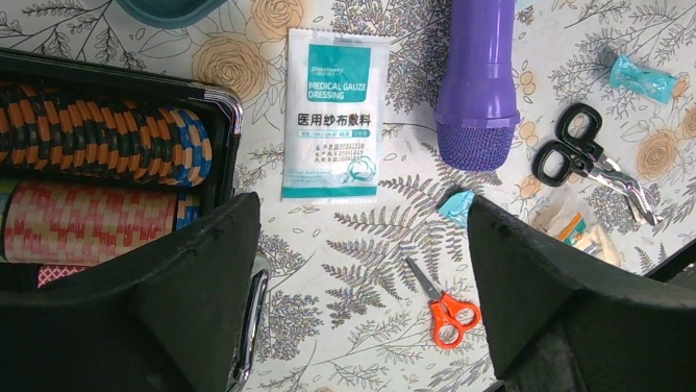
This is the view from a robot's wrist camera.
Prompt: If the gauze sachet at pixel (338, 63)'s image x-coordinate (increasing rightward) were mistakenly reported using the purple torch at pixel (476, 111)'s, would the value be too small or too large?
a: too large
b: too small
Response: a

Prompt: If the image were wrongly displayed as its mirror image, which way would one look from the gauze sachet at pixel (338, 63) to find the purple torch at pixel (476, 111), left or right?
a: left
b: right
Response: a

